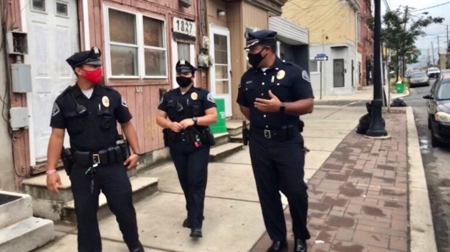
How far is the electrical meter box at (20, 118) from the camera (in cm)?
467.2
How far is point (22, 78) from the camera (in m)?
4.629
